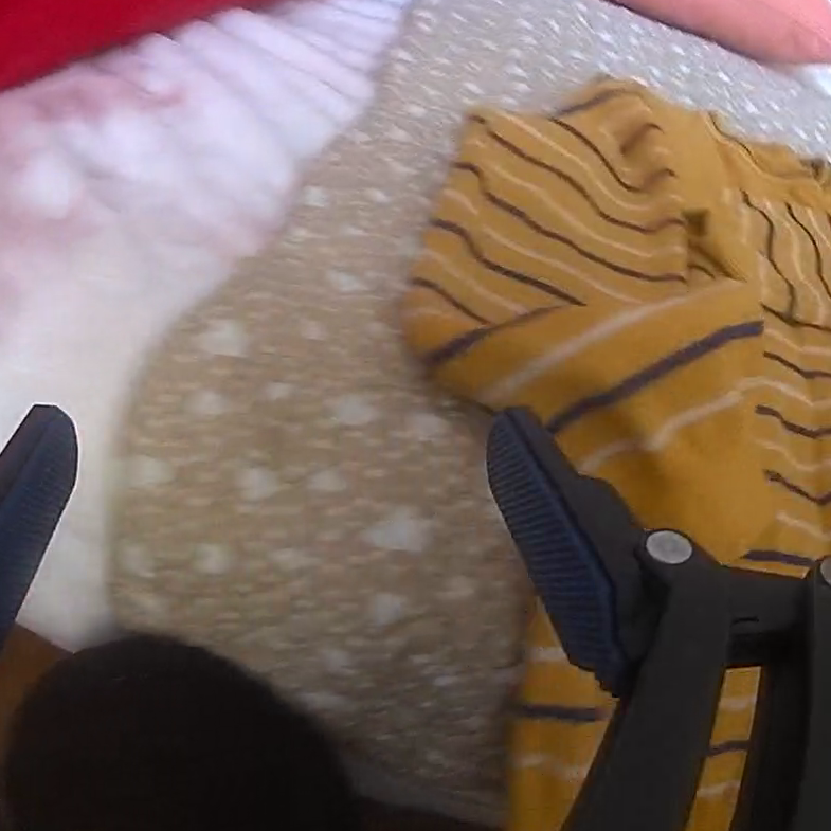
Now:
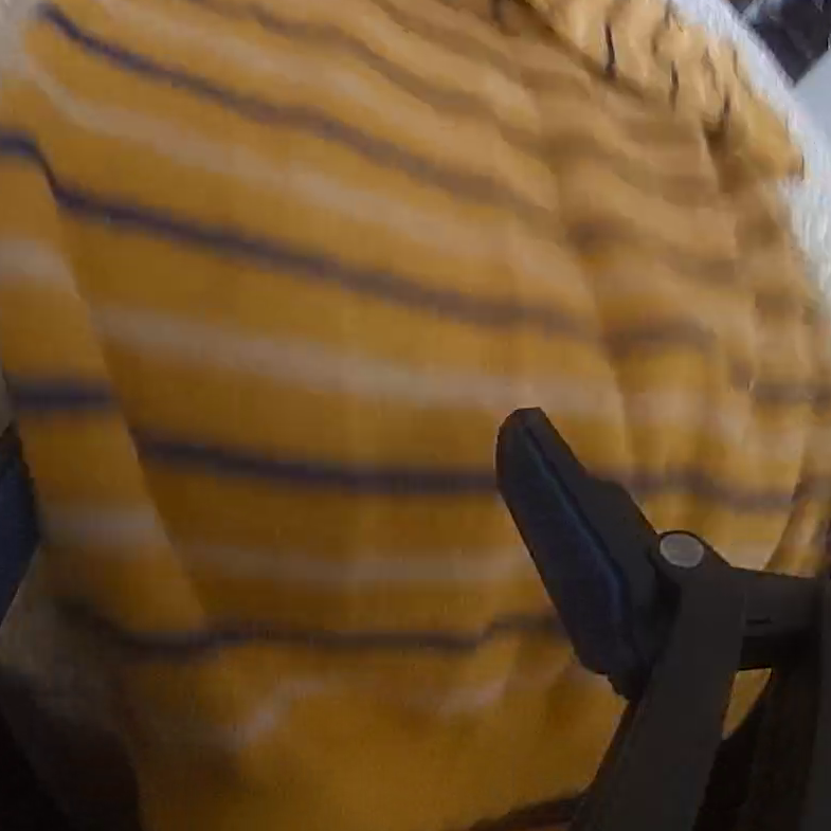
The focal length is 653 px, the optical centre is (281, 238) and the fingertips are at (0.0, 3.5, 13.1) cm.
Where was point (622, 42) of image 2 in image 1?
out of view
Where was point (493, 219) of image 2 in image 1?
[771, 487]
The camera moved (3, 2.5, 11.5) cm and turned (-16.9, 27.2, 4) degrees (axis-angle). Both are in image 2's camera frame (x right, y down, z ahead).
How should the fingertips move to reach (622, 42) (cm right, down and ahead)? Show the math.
Match in image 1: out of view, so can't triangulate
Estimated depth ≈ 26.6 cm
Right of the camera ≈ 16.0 cm
Down from the camera ≈ -9.2 cm
From the fingertips = (right, down, depth) - fingertips = (16.0, -9.2, 26.6) - (0.0, 3.5, 13.1) = (16.0, -12.7, 13.5) cm
Between the fingers? no
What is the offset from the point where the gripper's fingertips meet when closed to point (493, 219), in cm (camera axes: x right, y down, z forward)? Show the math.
Match in image 1: (771, 487)
Lens distortion: too large to triangulate
Estimated depth ≈ 16.5 cm
Right of the camera ≈ 5.6 cm
Down from the camera ≈ -0.5 cm
From the fingertips = (right, down, depth) - fingertips = (5.6, -0.5, 16.5) - (0.0, 3.5, 13.1) = (5.6, -4.0, 3.4) cm
Between the fingers? no
